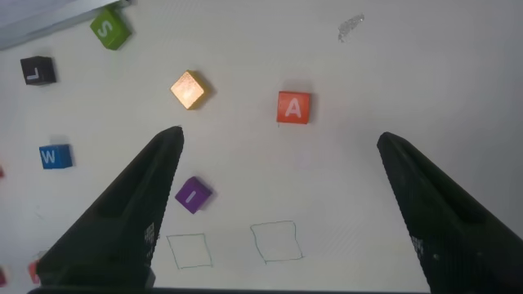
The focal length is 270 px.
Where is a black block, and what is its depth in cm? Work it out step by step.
Pixel: (37, 65)
Endpoints: (35, 56), (41, 84)
Size in pixels = √((41 − 35)² + (84 − 56)²) = 29 px
Physical size ≈ 3.2 cm
Depth = focal length × physical size / size in pixels = 270 × 3.2 / 29 = 29.8 cm
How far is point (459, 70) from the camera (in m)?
0.233
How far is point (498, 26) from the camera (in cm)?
22.2
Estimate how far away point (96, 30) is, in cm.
28.0
